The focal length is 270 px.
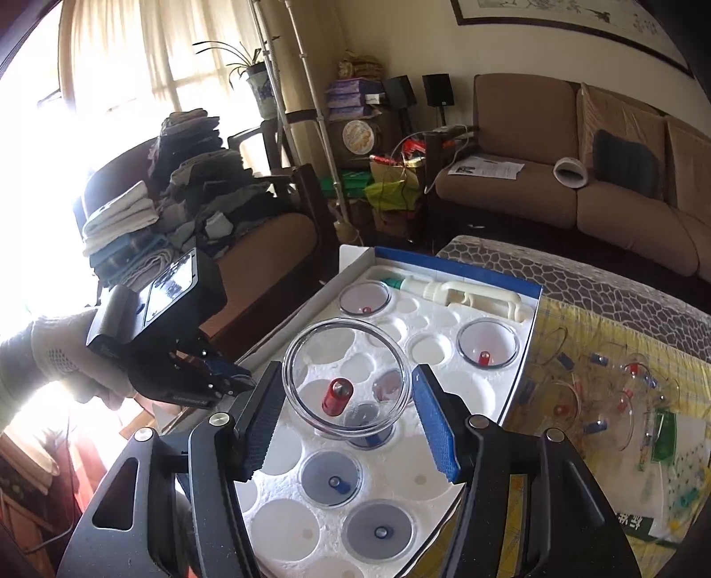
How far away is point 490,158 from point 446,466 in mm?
1402

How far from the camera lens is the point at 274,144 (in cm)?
95.1

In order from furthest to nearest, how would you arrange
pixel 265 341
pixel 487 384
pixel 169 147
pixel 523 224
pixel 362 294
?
1. pixel 523 224
2. pixel 169 147
3. pixel 362 294
4. pixel 265 341
5. pixel 487 384

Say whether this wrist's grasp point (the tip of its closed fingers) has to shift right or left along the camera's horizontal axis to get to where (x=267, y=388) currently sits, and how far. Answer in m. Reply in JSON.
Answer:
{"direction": "left", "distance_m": 0.033}

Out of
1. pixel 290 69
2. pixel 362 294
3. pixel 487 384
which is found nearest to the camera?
pixel 487 384

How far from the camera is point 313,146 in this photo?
4.813ft

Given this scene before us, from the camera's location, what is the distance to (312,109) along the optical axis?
101.0cm

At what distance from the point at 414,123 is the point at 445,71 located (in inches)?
17.71

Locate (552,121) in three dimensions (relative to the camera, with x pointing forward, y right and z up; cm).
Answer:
(91.9, 105.5, 89.9)

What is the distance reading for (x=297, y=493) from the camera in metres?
0.181

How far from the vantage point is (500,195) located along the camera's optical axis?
2.871ft

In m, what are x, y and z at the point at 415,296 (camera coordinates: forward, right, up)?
(0.359, 0.085, -0.006)

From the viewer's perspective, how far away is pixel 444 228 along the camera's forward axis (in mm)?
1172

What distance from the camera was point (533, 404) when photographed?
0.256 metres

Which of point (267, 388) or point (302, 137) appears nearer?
point (267, 388)

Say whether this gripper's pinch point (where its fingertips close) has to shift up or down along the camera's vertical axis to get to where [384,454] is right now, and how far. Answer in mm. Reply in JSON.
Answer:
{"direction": "down", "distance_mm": 103}

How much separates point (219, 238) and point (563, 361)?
81.3cm

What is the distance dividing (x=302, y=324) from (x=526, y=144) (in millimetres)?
1493

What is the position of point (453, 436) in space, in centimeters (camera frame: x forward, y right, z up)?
(7.0, 3.1, -4.3)

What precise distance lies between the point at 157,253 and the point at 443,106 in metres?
1.717

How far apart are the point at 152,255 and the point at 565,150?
5.894ft

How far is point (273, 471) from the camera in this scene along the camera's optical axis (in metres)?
0.199

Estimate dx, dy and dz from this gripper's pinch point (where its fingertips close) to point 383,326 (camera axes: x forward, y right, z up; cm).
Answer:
(19.7, 3.7, -0.5)

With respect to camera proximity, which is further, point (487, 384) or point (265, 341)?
point (265, 341)

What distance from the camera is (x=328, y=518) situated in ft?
0.525

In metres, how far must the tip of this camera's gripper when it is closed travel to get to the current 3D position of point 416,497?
0.140

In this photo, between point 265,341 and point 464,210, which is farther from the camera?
point 464,210
